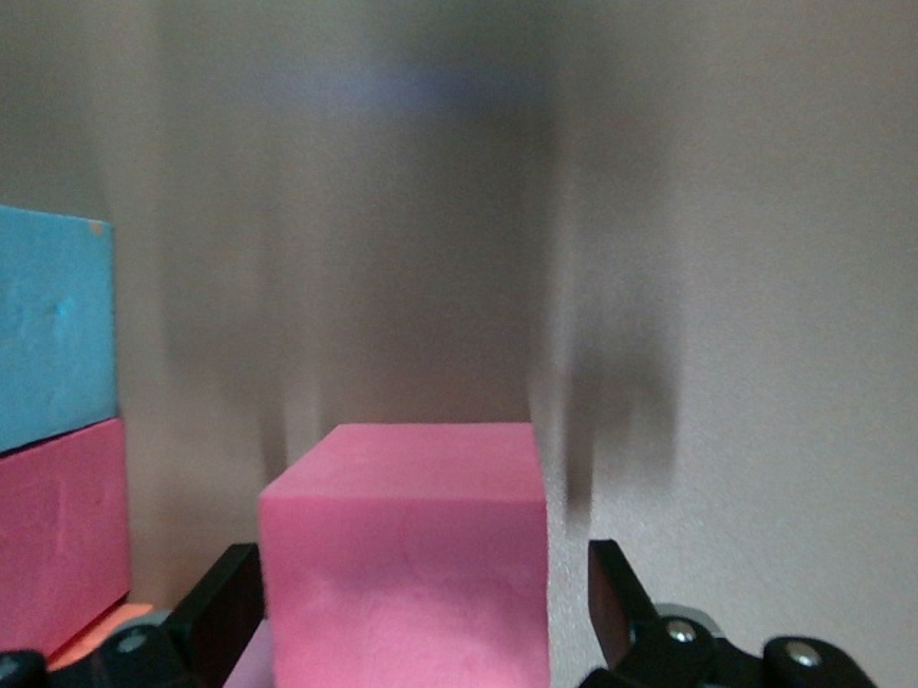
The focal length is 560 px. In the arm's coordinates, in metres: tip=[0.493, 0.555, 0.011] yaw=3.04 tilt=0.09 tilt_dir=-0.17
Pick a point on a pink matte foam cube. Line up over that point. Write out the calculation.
Pink matte foam cube: pixel (409, 553)
Spot straight below the gripper: (425, 548)
Gap right in the picture ≈ 0.006 m (measured parallel to the ground, though from here the point appears left of the landing spot)
Gap up in the picture ≈ 0.025 m
Picture right, in the arm's axes = (cos(yaw), sin(yaw)) = (cos(3.04), sin(3.04)) = (-0.995, 0.101)
Picture up, in the arm's axes = (-sin(yaw), cos(yaw)) = (-0.101, -0.995)
Move = gap right × picture right + gap up × picture up = 0.006 × (-0.995, 0.101) + 0.025 × (-0.101, -0.995) = (-0.008, -0.024) m
Target = tip + move = (0.493, 0.555) + (-0.008, -0.024) = (0.485, 0.531) m
Length of the move = √((-0.008)² + (-0.024)²) = 0.025 m
Lined up before the move (within 0.02 m)? 0.025 ≥ 0.02, so no
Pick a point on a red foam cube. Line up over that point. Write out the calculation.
Red foam cube: pixel (59, 531)
Spot straight below the gripper: (425, 548)
Gap right in the picture ≈ -0.100 m
Gap up in the picture ≈ 0.011 m
Picture right, in the arm's axes = (cos(yaw), sin(yaw)) = (cos(3.04), sin(3.04)) = (-0.995, 0.101)
Picture up, in the arm's axes = (-sin(yaw), cos(yaw)) = (-0.101, -0.995)
Move = gap right × picture right + gap up × picture up = -0.100 × (-0.995, 0.101) + 0.011 × (-0.101, -0.995) = (0.098, -0.021) m
Target = tip + move = (0.493, 0.555) + (0.098, -0.021) = (0.591, 0.534) m
Length of the move = √(0.098² + (-0.021)²) = 0.100 m
Lined up before the move (within 0.02 m)? 0.100 ≥ 0.02, so no
